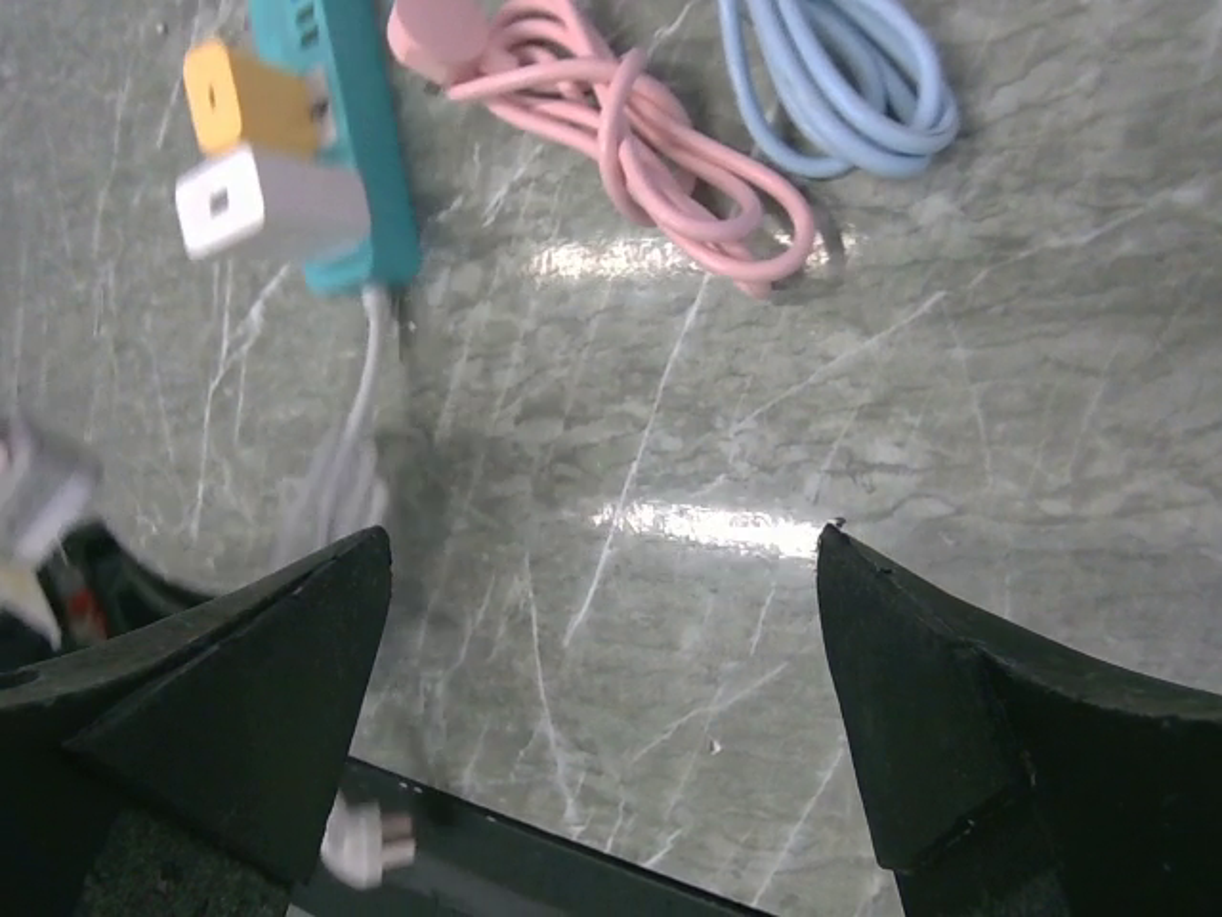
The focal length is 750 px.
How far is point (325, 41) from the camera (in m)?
0.335
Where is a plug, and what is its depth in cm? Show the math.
Location: (270, 205)
Edges: (176, 201), (367, 205)
Size in pixels = √((367 - 176)² + (205 - 201)²) = 191 px
Real size ≈ 7.7 cm
Distance from the camera = focal length × real size / size in pixels = 750 × 7.7 / 191 = 30.2 cm
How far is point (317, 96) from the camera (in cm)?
34.1
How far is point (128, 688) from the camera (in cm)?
7.5
